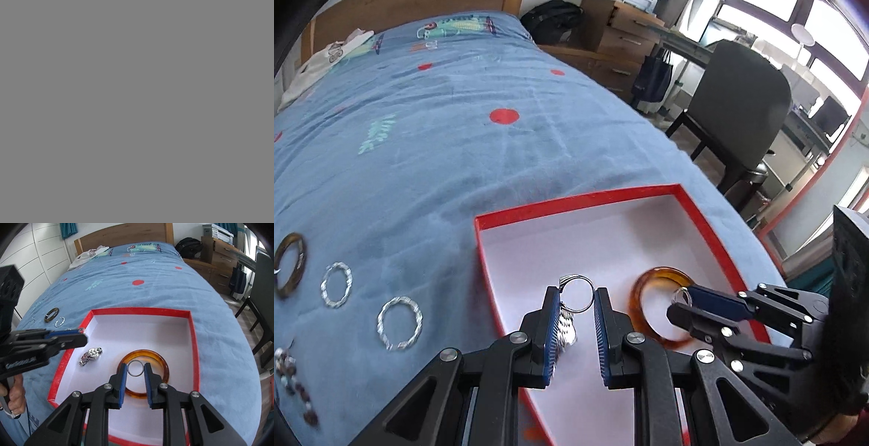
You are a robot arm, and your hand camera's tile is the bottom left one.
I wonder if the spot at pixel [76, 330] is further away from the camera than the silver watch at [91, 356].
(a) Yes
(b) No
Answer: (b)
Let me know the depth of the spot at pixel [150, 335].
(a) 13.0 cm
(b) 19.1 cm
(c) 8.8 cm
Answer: (b)
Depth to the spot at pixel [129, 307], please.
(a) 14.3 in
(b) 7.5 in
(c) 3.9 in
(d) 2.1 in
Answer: (b)
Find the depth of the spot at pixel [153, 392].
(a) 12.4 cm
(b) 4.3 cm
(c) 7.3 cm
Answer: (c)
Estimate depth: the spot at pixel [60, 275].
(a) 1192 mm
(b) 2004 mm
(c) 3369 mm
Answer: (a)
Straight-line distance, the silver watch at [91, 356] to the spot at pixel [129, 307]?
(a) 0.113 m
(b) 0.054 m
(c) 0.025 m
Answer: (a)
